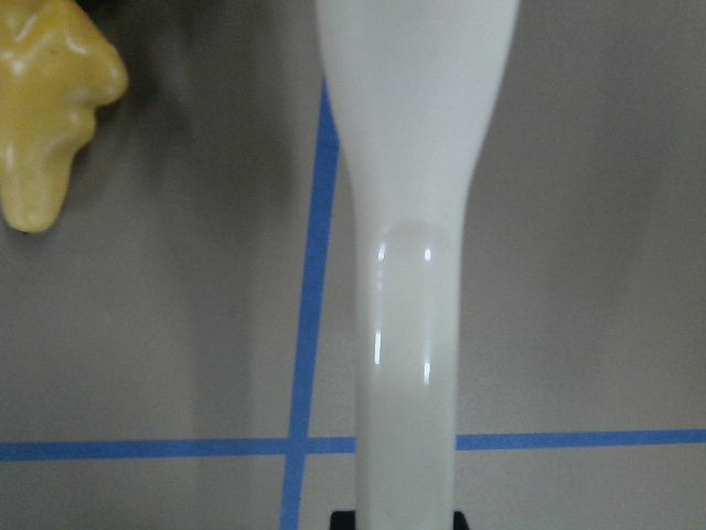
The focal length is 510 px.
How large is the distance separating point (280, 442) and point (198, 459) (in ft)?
0.136

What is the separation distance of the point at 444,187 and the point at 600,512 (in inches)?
12.21

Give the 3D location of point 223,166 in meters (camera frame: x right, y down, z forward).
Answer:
(-0.055, -0.041, 0.213)

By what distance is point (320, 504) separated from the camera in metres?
0.274

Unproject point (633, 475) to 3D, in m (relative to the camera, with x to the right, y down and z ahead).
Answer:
(0.169, 0.128, 0.308)

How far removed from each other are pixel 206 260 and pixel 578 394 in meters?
0.210

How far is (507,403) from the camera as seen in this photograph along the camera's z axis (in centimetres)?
27.5

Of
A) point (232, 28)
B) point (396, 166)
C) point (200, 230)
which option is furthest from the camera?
point (200, 230)

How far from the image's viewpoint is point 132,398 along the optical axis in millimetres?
238

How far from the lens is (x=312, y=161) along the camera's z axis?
21.8 cm

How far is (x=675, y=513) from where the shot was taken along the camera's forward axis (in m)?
0.324

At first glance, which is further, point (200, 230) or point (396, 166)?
point (200, 230)

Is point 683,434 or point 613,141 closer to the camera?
point 613,141

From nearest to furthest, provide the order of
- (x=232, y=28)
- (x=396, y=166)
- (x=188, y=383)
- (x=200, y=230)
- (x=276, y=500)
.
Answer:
1. (x=396, y=166)
2. (x=232, y=28)
3. (x=200, y=230)
4. (x=188, y=383)
5. (x=276, y=500)

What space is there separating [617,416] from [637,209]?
12.1 centimetres

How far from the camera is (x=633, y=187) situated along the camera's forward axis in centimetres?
24.7

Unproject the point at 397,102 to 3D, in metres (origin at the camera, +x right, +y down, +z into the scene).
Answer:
(0.007, -0.026, 0.083)

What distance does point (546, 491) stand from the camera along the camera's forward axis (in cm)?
30.0

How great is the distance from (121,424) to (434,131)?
222 mm

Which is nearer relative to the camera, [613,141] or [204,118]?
[204,118]

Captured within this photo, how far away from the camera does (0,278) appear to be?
212 millimetres

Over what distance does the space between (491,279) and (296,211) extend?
101 mm

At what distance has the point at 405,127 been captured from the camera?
0.277ft
